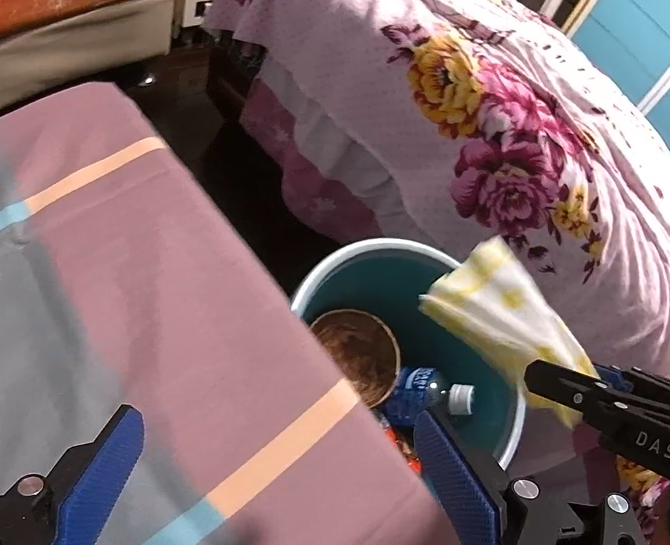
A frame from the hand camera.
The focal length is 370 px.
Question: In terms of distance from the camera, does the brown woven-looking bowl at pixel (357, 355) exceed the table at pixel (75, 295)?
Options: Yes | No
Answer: Yes

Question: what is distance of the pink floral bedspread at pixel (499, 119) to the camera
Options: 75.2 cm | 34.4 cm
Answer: 34.4 cm

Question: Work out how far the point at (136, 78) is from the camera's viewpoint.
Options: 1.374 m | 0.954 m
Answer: 0.954 m

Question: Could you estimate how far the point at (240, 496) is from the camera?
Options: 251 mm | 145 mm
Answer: 145 mm

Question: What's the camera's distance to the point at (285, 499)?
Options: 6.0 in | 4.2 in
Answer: 6.0 in

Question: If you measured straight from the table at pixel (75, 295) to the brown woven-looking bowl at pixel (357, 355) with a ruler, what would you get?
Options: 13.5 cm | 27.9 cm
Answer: 27.9 cm

